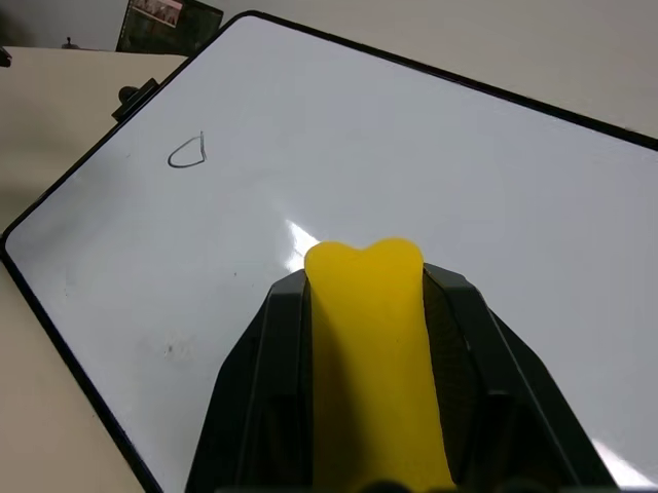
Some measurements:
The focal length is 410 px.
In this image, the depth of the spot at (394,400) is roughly 8.4 cm.
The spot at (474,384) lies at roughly 6.4 cm from the camera.
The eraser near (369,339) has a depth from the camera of 9.0 cm.
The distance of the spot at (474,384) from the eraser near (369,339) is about 2.9 cm.
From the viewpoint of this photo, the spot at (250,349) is 7.1 cm away.
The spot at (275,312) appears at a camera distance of 7.8 cm.
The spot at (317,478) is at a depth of 8.3 cm.
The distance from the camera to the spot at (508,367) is 6.5 cm.
